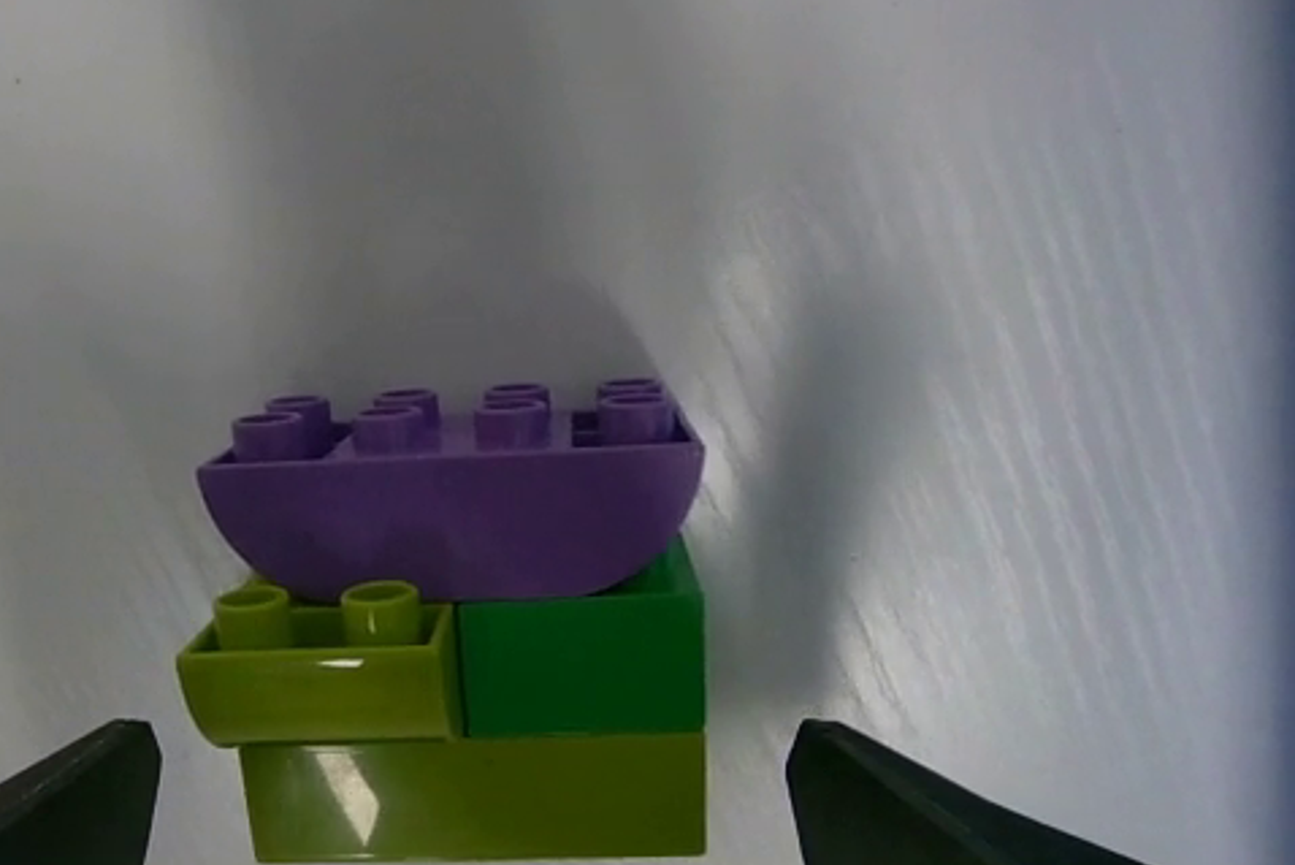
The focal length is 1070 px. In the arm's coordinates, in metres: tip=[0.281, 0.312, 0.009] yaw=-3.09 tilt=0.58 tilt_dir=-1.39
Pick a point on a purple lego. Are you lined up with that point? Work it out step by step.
Purple lego: pixel (499, 500)
Where the gripper would land: (471, 743)
Error right in the image ≈ 0.004 m
Error up in the image ≈ 0.036 m
Image right, in the arm's axes = (cos(yaw), sin(yaw)) = (cos(-3.09), sin(-3.09)) = (-0.999, -0.052)
Image up, in the arm's axes = (-sin(yaw), cos(yaw)) = (0.052, -0.999)
Move = error right × image right + error up × image up = 0.004 × (-0.999, -0.052) + 0.036 × (0.052, -0.999) = (-0.002, -0.036) m
Target = tip + move = (0.281, 0.312) + (-0.002, -0.036) = (0.279, 0.276) m
Distance to move = √((-0.002)² + (-0.036)²) = 0.036 m
Lined up (within 0.02 m)? 0.036 ≥ 0.02, so no
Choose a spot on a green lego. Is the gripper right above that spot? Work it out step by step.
Green lego: pixel (619, 793)
Where the gripper would land: (471, 743)
Error right in the image ≈ 0.020 m
Error up in the image ≈ -0.004 m
Image right, in the arm's axes = (cos(yaw), sin(yaw)) = (cos(-3.09), sin(-3.09)) = (-0.999, -0.052)
Image up, in the arm's axes = (-sin(yaw), cos(yaw)) = (0.052, -0.999)
Move = error right × image right + error up × image up = 0.020 × (-0.999, -0.052) + (-0.004) × (0.052, -0.999) = (-0.020, 0.003) m
Target = tip + move = (0.281, 0.312) + (-0.020, 0.003) = (0.261, 0.315) m
Distance to move = √((-0.020)² + 0.003²) = 0.02022 m
Lined up (within 0.02 m)? 0.02022 ≥ 0.02, so no
